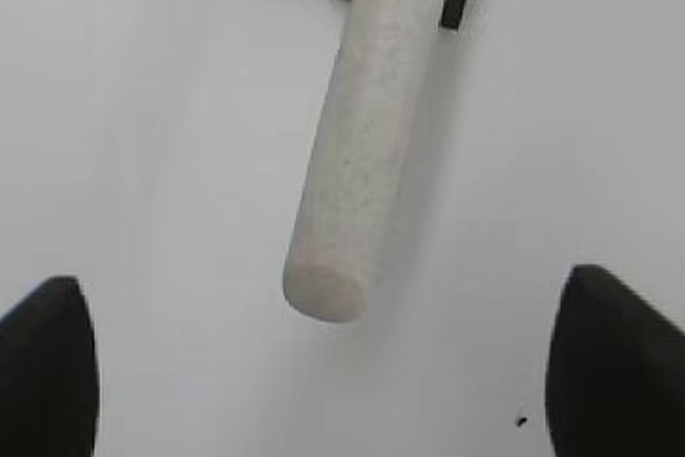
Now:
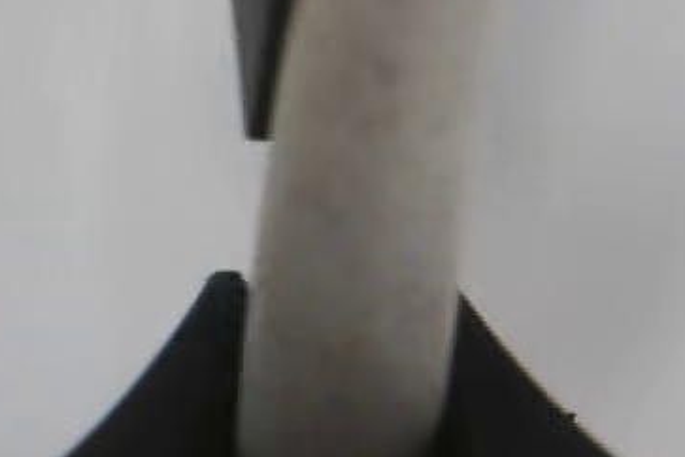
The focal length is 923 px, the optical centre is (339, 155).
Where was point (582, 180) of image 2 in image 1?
[531, 204]
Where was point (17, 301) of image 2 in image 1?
[125, 227]
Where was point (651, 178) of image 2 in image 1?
[581, 211]
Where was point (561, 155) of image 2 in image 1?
[517, 182]
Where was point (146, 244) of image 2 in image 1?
[222, 199]
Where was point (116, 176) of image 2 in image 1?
[212, 144]
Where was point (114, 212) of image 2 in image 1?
[205, 171]
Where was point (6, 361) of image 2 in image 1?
[105, 276]
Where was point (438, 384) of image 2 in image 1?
moved
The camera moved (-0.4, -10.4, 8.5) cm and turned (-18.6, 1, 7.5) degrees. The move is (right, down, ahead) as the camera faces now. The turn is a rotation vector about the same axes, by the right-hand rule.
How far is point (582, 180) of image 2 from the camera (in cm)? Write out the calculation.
Match in image 1: (531, 204)
Lens distortion: small
Corrected for the turn = (531, 204) rotated by (18.6, -1, -7.5) degrees = (506, -127)
Shift in y = -127 - 180 = -307 px
Pixels from centre = -127 - 155 = -282 px
Depth = (focal length * move down - pixels from centre * move ahead) / shift = (923 * (-10.4) - (-282) * 8.5) / (-307) = (-9599.2 - (-2397)) / (-307) = -7202.2 / (-307) = 23.5 cm
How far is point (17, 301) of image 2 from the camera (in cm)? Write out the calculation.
Match in image 1: (125, 227)
Lens distortion: small
Corrected for the turn = (125, 227) rotated by (18.6, -1, -7.5) degrees = (94, -47)
Shift in y = -47 - 301 = -348 px
Pixels from centre = -47 - 155 = -202 px
Depth = (focal length * move down - pixels from centre * move ahead) / shift = (923 * (-10.4) - (-202) * 8.5) / (-348) = (-9599.2 - (-1717)) / (-348) = -7882.2 / (-348) = 22.6 cm
